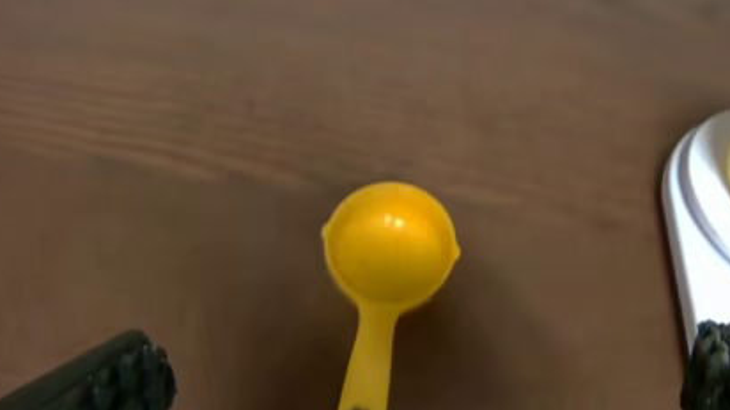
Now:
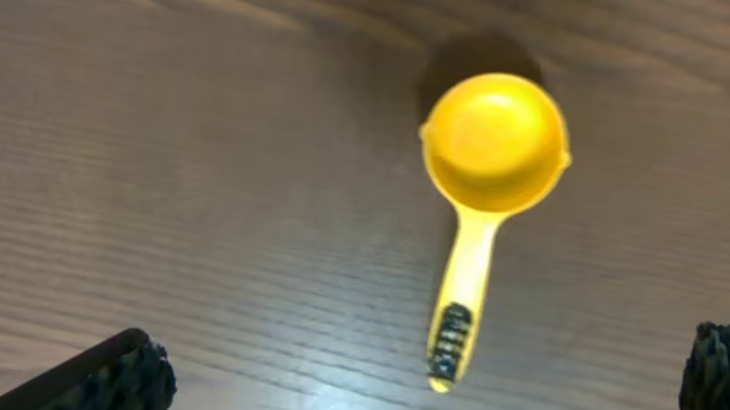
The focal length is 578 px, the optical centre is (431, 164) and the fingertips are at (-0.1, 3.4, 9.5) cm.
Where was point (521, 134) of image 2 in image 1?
[414, 229]
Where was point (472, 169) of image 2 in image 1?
[370, 262]
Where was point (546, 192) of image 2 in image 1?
[442, 281]
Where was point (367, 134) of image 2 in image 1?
[272, 254]
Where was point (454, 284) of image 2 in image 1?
[355, 384]
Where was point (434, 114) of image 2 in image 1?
[334, 215]
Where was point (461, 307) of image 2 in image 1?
out of view
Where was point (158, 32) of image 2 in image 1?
[84, 178]
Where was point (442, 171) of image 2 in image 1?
[341, 265]
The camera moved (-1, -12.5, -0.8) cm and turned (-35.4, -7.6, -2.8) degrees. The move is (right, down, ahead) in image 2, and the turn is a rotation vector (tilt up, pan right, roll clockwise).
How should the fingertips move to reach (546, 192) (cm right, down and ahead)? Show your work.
Match in image 1: (442, 281)
Lens distortion: small
With the camera's turn undone = (442, 281) rotated by (35.4, 7.6, 2.8) degrees = (529, -92)
Shift in y = -92 - 192 = -284 px
Pixels from centre = -92 - 164 = -256 px
Depth = (focal length * move down - pixels from centre * move ahead) / shift = (578 * (-12.5) - (-256) * (-0.8)) / (-284) = (-7225 - 204.8) / (-284) = -7429.8 / (-284) = 26.2 cm
Right of the camera = (x - centre x) * depth / focal length = (546 - 431) * 26.2 / 578 = 5.2 cm
Down from the camera = (y - centre y) * depth / focal length = (192 - 164) * 26.2 / 578 = 1.3 cm
Offset = (right, down, depth) - fingertips = (5.2, 1.3, 26.2) - (-0.1, 3.4, 9.5) = (5.3, -2.1, 16.7) cm
Between the fingers? no
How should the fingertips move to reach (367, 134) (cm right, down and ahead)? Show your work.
Match in image 1: (272, 254)
Lens distortion: small
With the camera's turn undone = (272, 254) rotated by (35.4, 7.6, 2.8) degrees = (347, -129)
Shift in y = -129 - 134 = -263 px
Pixels from centre = -129 - 164 = -293 px
Depth = (focal length * move down - pixels from centre * move ahead) / shift = (578 * (-12.5) - (-293) * (-0.8)) / (-263) = (-7225 - 234.4) / (-263) = -7459.4 / (-263) = 28.4 cm
Right of the camera = (x - centre x) * depth / focal length = (367 - 431) * 28.4 / 578 = -3.1 cm
Down from the camera = (y - centre y) * depth / focal length = (134 - 164) * 28.4 / 578 = -1.5 cm
Offset = (right, down, depth) - fingertips = (-3.1, -1.5, 28.4) - (-0.1, 3.4, 9.5) = (-3.0, -4.9, 18.9) cm
Between the fingers? no
